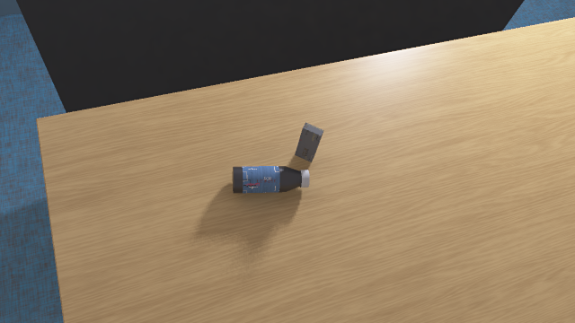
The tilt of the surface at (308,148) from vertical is 0°.
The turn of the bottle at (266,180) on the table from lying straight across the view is 5°.
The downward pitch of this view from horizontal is 59°.
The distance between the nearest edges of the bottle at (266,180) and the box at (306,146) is 3 cm.
